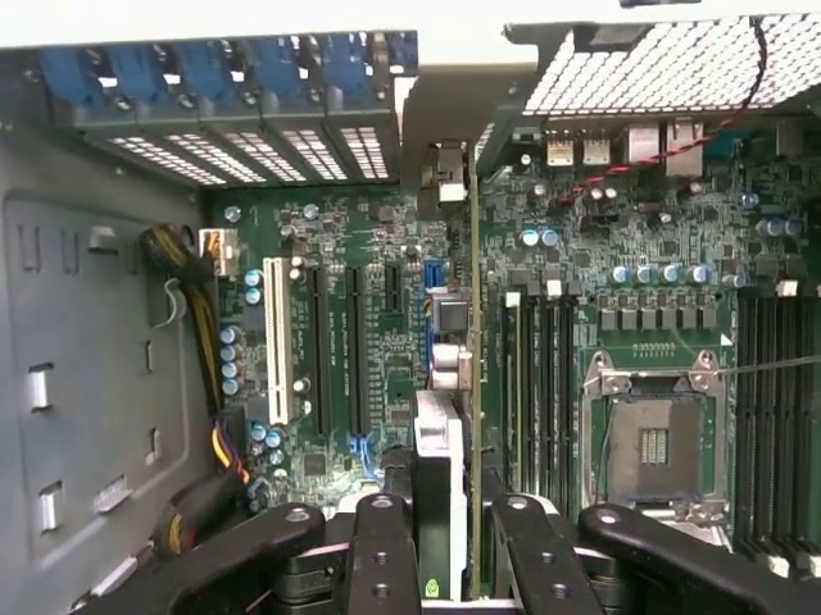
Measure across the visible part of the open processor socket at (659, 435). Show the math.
Physical size ≈ 7.6 cm
Endpoints: (581, 435), (725, 435)
Size in the image = 725 − 581 = 144 px
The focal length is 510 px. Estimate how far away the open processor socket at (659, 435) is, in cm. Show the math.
Distance = focal length × physical size / size in the image = 510 × 7.6 / 144 = 26.9 cm
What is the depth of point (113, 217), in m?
0.191
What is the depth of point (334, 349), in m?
0.269
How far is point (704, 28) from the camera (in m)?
0.150
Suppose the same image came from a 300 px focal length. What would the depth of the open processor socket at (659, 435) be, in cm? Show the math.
Distance = focal length × physical size / size in the image = 300 × 7.6 / 144 = 15.8 cm
